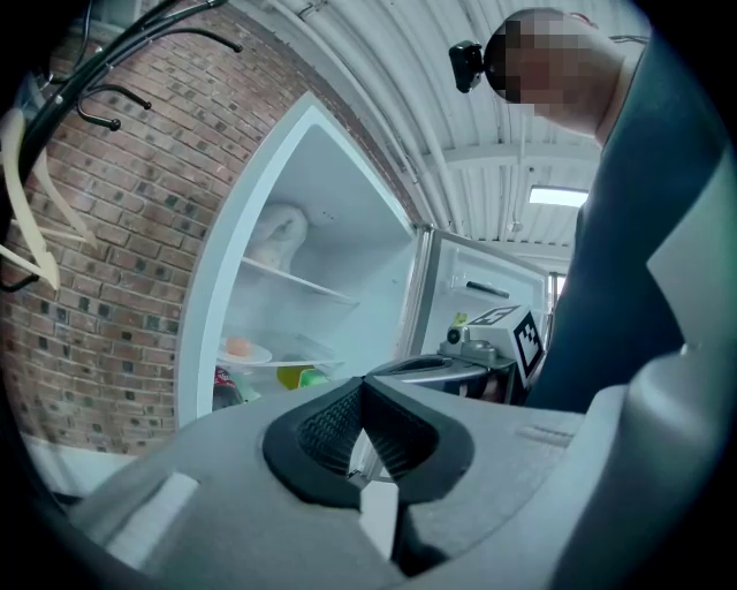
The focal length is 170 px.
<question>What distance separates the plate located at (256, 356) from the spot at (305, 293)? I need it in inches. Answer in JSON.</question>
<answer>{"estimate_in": 16.3}</answer>
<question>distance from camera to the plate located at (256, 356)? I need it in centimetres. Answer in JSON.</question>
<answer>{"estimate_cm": 32.7}</answer>
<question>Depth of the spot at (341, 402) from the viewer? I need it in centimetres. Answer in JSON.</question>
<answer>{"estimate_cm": 8.0}</answer>
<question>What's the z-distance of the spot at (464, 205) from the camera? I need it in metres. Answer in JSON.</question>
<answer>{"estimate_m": 2.130}</answer>
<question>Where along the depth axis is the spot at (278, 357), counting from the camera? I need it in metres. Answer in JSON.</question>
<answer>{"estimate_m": 0.597}</answer>
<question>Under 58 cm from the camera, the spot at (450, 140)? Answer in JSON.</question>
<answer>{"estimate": false}</answer>
